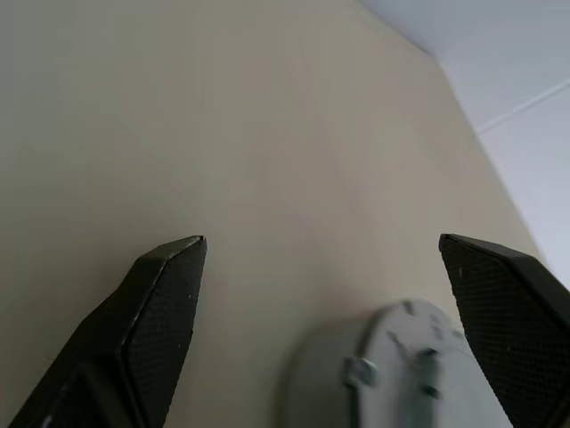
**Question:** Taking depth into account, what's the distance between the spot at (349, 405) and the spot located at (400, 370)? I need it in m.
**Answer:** Looks like 0.022 m.

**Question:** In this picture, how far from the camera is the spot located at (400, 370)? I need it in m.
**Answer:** The depth is 0.113 m.

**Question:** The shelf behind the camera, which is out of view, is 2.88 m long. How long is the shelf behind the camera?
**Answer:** 2.88 m

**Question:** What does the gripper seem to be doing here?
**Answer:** It seems to be reaching toward a grey object with its jaws open, perhaps to pick it up.

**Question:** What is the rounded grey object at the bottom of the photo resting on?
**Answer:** It is resting on a plain beige surface.

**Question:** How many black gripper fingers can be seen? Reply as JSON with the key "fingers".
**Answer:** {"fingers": 2}

